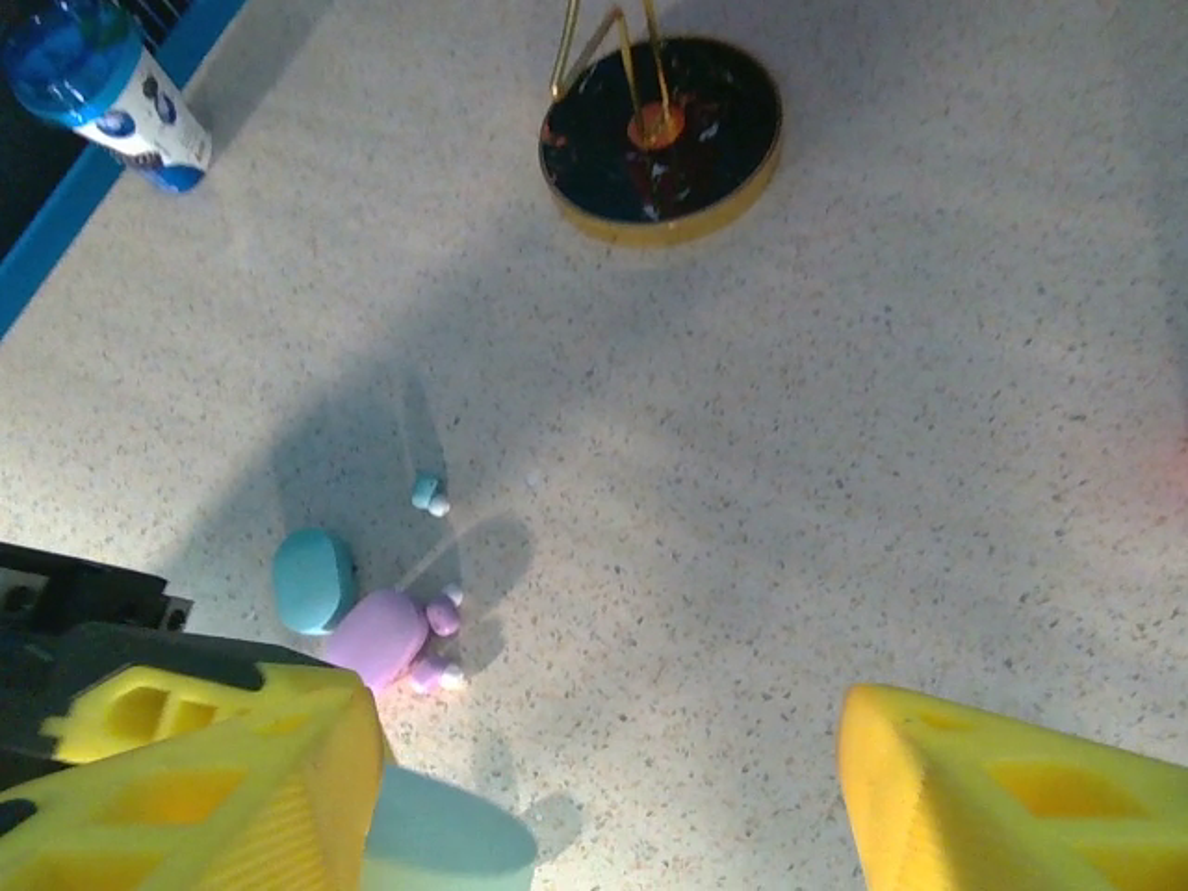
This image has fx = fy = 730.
[request] Should a rope on the closed blue case at pixel <312, 576> be pulled leftwards to centre it in the frame?
[reply] no
[request] If you guide a person sharing the camera's view toward the closed blue case at pixel <312, 576> by clock directions, with 12 straight ahead, is it closer to 9 o'clock or 3 o'clock?
[reply] 9 o'clock
